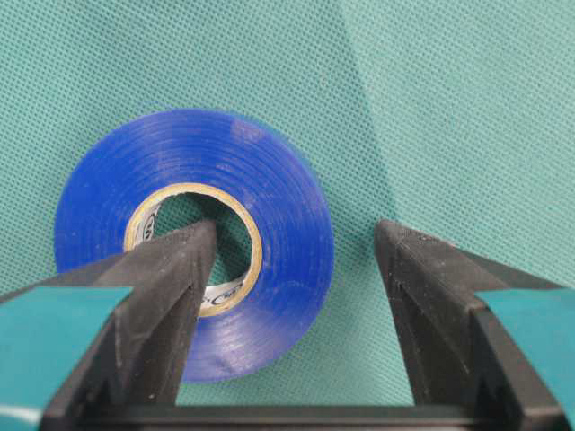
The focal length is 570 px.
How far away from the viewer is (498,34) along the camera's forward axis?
15.1 cm

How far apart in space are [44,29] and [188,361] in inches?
3.94

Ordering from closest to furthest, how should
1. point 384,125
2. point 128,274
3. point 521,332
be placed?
point 521,332
point 128,274
point 384,125

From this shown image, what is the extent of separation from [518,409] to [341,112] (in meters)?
0.098

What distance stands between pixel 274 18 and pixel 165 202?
0.196 ft

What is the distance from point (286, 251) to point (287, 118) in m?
0.038

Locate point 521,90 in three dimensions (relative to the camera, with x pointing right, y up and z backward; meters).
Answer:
(0.065, 0.033, -0.153)

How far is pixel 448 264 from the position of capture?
0.118 meters

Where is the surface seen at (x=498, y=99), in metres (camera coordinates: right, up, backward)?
(0.059, 0.030, -0.154)

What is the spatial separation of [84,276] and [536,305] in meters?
0.083

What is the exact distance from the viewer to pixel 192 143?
0.471ft

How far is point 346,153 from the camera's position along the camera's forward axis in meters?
0.160

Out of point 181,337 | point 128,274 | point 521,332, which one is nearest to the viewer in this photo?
point 521,332

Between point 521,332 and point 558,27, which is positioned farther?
point 558,27

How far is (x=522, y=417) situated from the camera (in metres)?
0.076

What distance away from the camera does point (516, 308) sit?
3.67 inches

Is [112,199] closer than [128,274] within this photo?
No

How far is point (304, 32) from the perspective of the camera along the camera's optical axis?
0.154 meters

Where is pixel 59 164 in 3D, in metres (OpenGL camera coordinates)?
(-0.063, 0.014, -0.166)

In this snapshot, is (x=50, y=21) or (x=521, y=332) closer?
(x=521, y=332)

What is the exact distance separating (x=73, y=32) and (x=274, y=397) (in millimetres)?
122

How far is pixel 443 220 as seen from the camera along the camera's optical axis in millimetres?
162

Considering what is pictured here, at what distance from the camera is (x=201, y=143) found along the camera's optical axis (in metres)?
0.143
